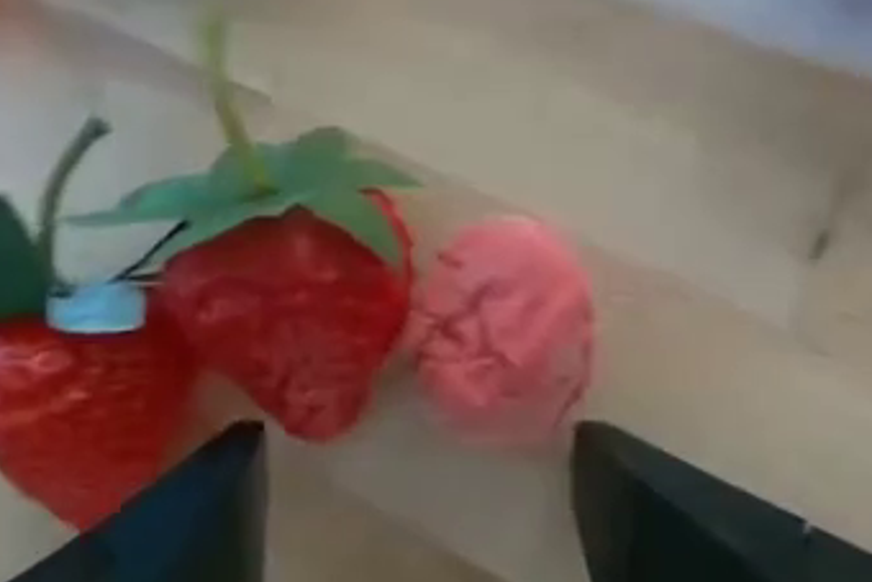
- If image x increased to the left instead, would the x of the red strawberry seen at column 293, row 311 minus the x of the pale pink berry be negative or positive?
- Positive
- If the wrist rolled 180 degrees so the camera is upside down, would the pale pink berry show up to the right or left of the red strawberry seen at column 293, row 311?
- Left
